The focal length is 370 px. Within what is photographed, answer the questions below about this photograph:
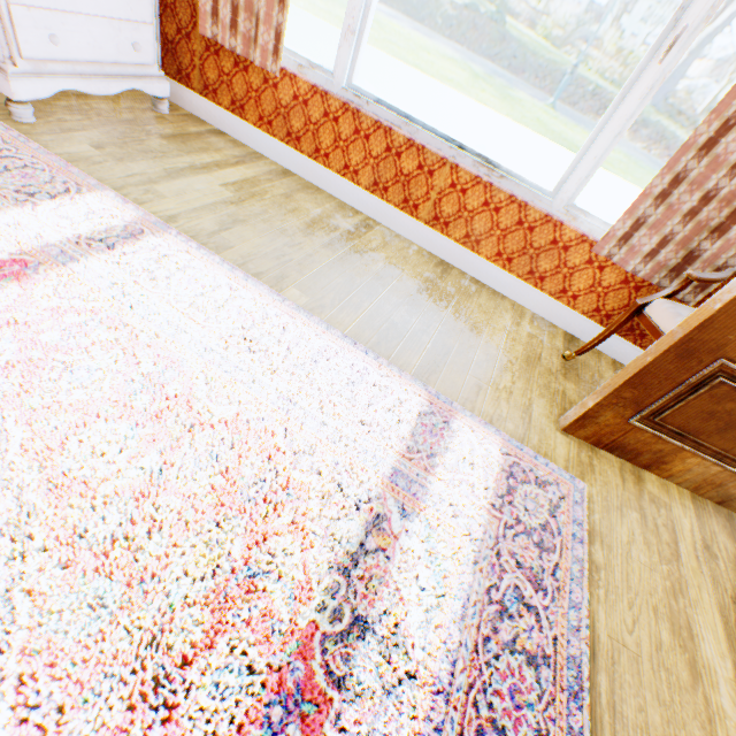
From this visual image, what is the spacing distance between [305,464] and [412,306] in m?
1.34

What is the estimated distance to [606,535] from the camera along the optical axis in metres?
1.64

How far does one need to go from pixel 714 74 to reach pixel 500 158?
4625 centimetres

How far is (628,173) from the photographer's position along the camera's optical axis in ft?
187

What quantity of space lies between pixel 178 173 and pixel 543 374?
2.72 meters

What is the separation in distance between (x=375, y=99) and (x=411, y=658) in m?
3.14

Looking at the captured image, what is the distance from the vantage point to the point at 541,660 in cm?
118

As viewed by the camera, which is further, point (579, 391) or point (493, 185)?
point (493, 185)

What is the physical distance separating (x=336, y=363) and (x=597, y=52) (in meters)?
73.9

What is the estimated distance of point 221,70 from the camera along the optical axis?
9.37 feet

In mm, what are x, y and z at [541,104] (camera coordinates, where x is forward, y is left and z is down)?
(57344, -26969, -41126)

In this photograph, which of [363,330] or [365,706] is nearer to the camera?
[365,706]

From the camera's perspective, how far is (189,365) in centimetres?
145

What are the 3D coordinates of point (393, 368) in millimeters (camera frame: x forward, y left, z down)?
(1841, -129, 3)

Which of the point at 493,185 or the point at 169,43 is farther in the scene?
the point at 169,43

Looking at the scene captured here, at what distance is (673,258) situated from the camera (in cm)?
225

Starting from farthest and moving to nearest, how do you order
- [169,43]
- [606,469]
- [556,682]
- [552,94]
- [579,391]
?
[552,94] → [169,43] → [579,391] → [606,469] → [556,682]

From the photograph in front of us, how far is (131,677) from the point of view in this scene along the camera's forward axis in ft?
2.75

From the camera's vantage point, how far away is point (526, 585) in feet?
4.33

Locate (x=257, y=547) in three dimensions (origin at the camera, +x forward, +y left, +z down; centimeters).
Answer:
(111, 34, 54)

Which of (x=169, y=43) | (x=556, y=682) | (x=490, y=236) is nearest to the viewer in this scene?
(x=556, y=682)

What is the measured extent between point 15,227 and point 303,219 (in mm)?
1529

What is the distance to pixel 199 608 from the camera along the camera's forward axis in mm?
985
